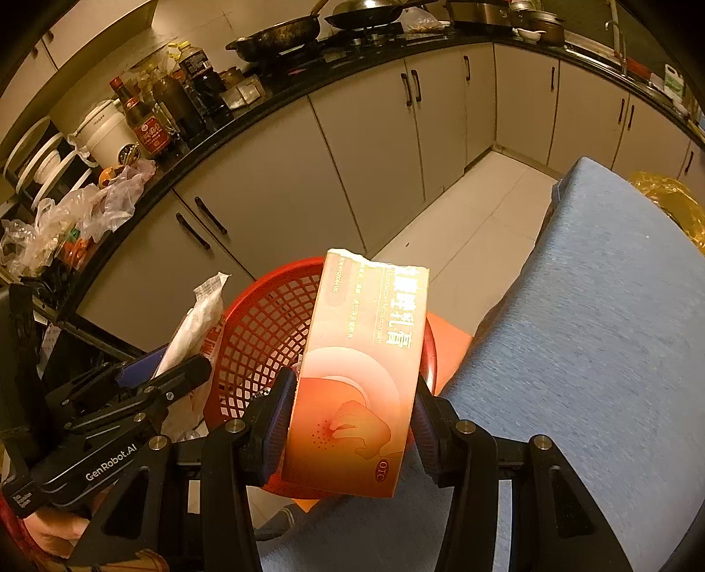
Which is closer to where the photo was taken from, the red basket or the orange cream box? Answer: The orange cream box.
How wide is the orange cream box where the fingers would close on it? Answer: 4.5 centimetres.
